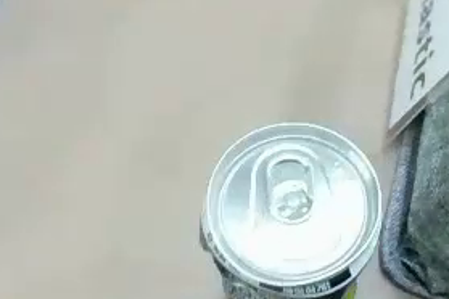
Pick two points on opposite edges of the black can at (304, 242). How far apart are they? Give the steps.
Actual size ≈ 5.3 cm
Opposite edges: (204, 200), (364, 267)
Size in the image = √((364 - 204)² + (267 - 200)²) = 173 px
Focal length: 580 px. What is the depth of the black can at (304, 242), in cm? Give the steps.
Depth = focal length × actual size / size in the image = 580 × 5.3 / 173 = 17.8 cm
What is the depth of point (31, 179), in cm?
33.2
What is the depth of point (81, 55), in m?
0.373
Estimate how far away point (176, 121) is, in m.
0.345
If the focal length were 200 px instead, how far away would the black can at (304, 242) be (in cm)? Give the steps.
Depth = focal length × actual size / size in the image = 200 × 5.3 / 173 = 6.1 cm
